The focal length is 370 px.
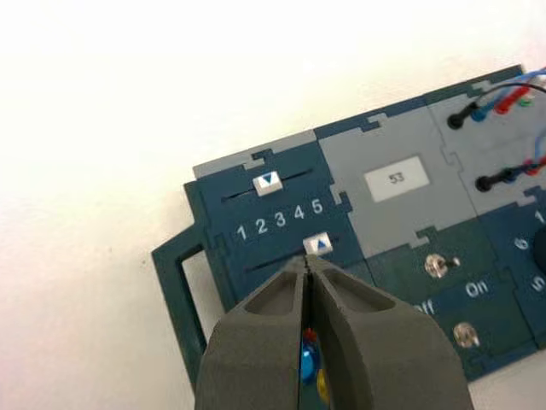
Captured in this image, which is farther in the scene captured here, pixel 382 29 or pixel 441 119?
pixel 382 29

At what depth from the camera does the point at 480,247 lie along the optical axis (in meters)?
0.281

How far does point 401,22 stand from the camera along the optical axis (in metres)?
0.428

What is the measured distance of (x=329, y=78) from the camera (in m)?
0.406

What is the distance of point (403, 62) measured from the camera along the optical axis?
416 mm

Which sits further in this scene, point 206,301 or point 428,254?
point 206,301

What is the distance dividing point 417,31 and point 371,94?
0.104 meters

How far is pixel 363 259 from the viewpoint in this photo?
0.900 ft

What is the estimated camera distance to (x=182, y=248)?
269mm

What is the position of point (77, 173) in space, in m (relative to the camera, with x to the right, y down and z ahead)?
(-0.193, -0.031, 0.367)

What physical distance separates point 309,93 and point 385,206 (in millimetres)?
174

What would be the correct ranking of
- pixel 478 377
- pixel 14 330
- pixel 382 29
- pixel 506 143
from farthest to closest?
pixel 382 29 > pixel 14 330 > pixel 506 143 > pixel 478 377

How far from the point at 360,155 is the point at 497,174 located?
0.359 ft

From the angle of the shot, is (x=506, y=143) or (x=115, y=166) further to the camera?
(x=115, y=166)

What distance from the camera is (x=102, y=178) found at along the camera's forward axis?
0.367 meters

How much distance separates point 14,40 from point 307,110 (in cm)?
32.0

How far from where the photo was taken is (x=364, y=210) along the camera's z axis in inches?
11.14

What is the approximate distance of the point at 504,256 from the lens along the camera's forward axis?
0.919 ft

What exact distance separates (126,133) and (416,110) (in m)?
0.278

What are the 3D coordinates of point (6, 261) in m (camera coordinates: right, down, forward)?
(-0.248, 0.053, 0.346)

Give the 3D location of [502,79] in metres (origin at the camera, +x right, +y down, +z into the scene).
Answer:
(0.200, -0.110, 0.316)

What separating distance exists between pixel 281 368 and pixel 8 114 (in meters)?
0.426

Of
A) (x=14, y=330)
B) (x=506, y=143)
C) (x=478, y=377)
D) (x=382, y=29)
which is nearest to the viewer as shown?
(x=478, y=377)
